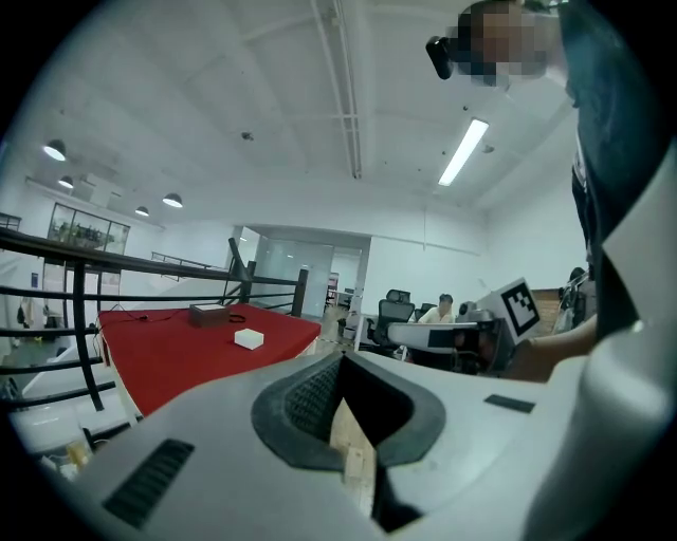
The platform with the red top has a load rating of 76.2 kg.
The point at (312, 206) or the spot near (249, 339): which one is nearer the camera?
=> spot near (249, 339)
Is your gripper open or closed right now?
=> It looks open, with a gap between the jaws.
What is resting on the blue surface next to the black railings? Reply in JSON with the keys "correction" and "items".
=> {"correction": "The surface next to the railings is red, not blue.", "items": ["small white box-like object", "dark brown box-like object", "dark cable"]}
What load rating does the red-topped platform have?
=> 76.2 kg
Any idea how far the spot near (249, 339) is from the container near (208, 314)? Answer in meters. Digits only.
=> 0.32
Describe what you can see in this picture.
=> A fisheye view over a gripper shows a bright white office-like room with a red-topped platform beside black railings, a person standing close by on the right with a blurred face, and someone else near desks and office chairs in the background.
